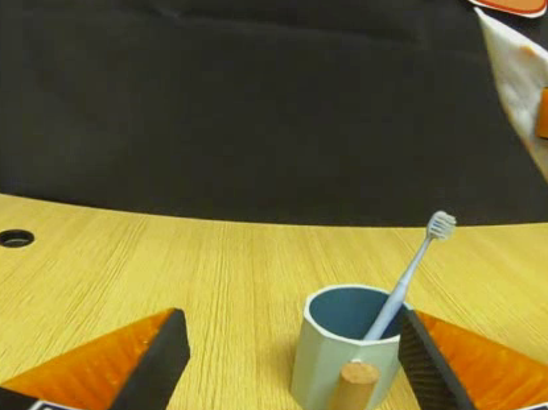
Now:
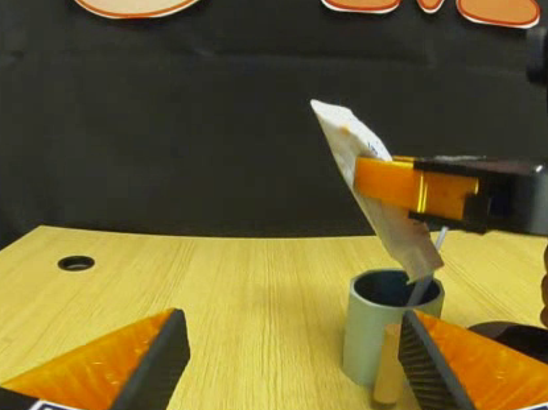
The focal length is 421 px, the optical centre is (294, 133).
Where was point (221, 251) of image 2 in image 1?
[170, 233]
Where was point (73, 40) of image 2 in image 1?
out of view
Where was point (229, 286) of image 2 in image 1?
[177, 275]
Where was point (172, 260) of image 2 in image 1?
[118, 240]
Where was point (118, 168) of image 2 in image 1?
[67, 135]
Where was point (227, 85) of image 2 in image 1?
[192, 50]
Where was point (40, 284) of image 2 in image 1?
out of view
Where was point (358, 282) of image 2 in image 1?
[312, 297]
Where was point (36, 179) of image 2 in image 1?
out of view
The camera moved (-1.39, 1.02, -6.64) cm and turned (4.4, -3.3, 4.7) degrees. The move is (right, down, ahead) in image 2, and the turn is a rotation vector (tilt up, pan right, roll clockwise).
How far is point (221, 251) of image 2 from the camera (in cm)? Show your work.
Same point in image 1: (170, 233)
Lens distortion: too large to triangulate
Estimated depth ≈ 63.8 cm
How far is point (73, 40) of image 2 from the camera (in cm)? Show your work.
Same point in image 1: out of view, so can't triangulate
Estimated depth ≈ 61.1 cm
